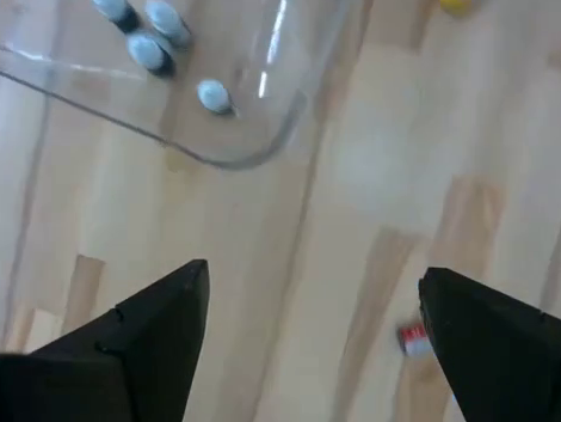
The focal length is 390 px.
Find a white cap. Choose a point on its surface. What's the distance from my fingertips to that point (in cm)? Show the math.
Where the fingertips would meet: at (319, 279), depth ≈ 11.0 cm
White cap: at (213, 92), depth ≈ 24.9 cm
Ahead = object depth − fingertip depth = 24.9 − 11.0 = 13.9 cm
Right of the fingertips ≈ -5.6 cm
Down from the fingertips ≈ -9.6 cm
Total distance = √(ahead² + right² + down²) = √(13.9² + (-5.6)² + (-9.6)²) = 17.8 cm
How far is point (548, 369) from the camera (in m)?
0.06
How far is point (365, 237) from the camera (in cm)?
28.7
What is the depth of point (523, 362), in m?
0.07
